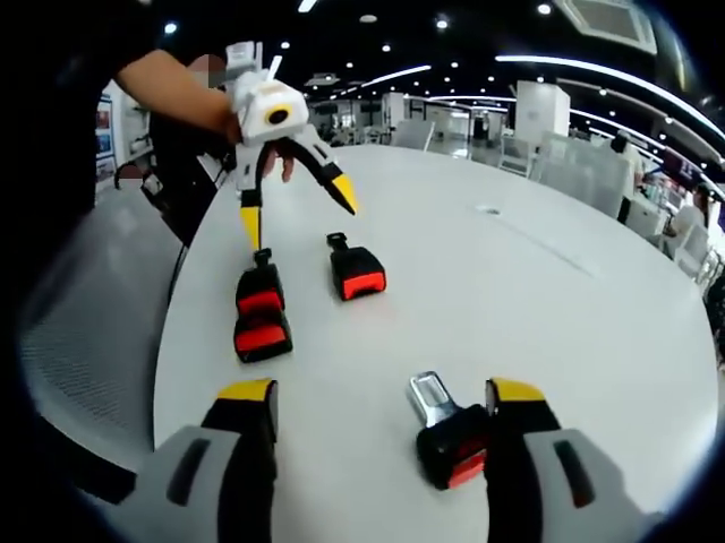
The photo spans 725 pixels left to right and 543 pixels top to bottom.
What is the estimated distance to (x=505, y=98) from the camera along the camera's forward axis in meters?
3.850

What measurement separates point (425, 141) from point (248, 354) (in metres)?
1.505

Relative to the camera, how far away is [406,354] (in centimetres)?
19.1

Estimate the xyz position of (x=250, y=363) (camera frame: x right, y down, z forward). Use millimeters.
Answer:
(-105, 76, 182)

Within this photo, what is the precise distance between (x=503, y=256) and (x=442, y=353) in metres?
0.207

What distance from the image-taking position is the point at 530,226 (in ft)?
1.331

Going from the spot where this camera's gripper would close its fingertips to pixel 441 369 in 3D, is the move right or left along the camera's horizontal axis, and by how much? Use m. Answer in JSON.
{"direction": "right", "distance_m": 0.053}

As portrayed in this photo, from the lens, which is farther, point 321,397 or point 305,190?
point 305,190

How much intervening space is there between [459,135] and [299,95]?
20.776 feet

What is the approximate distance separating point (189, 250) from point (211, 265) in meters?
0.122

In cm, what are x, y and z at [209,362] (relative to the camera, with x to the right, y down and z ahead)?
(-15.3, 8.0, 17.8)

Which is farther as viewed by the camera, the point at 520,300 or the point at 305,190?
the point at 305,190

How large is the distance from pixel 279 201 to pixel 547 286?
0.592 m

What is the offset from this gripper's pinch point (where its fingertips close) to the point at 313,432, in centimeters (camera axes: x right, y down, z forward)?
(-4.4, 4.5, 1.1)

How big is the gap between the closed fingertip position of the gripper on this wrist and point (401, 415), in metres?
0.045

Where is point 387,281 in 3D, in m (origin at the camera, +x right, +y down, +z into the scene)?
(0.020, 0.004, 0.273)

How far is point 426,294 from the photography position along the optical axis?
25.3 centimetres

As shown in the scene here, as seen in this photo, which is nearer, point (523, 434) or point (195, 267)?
point (523, 434)

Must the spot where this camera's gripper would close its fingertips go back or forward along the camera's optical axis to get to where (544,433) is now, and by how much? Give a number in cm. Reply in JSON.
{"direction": "back", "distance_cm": 7.6}

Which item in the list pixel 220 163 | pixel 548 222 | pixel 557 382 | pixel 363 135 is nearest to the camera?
pixel 557 382

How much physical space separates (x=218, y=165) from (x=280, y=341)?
4.891 feet

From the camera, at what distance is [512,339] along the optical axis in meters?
0.193

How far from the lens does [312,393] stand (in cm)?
16.3

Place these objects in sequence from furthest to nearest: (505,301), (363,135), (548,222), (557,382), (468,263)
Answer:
(363,135)
(548,222)
(468,263)
(505,301)
(557,382)

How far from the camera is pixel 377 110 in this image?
5354 mm

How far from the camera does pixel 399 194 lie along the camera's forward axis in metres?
0.551

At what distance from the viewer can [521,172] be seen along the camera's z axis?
230.5 centimetres
